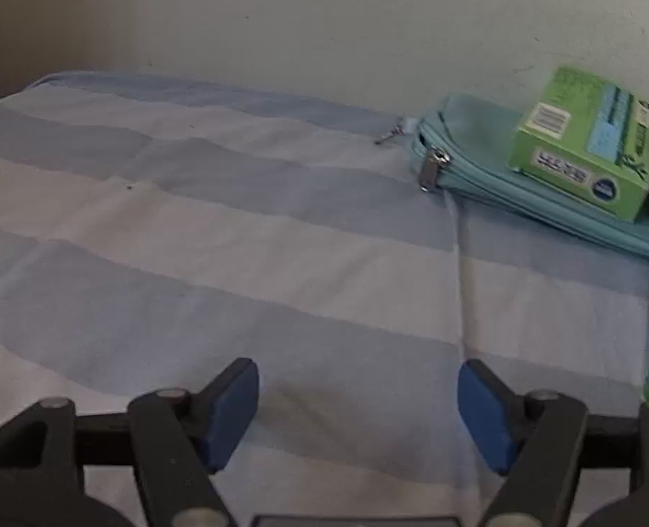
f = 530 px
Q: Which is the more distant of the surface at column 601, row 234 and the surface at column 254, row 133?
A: the surface at column 254, row 133
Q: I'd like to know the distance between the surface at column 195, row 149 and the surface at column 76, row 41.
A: about 0.230 m
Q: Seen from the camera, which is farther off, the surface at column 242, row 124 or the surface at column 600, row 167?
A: the surface at column 242, row 124
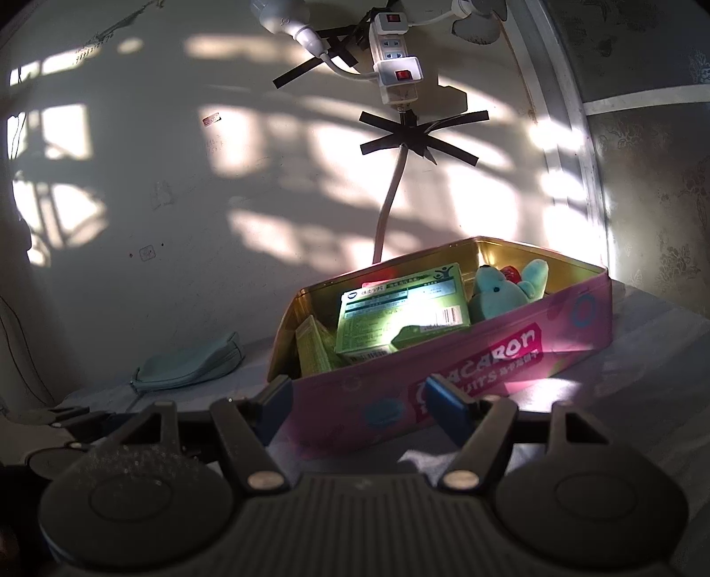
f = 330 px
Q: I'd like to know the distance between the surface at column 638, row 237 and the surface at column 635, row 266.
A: about 0.056 m
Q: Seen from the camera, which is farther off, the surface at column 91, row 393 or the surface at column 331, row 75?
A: the surface at column 91, row 393
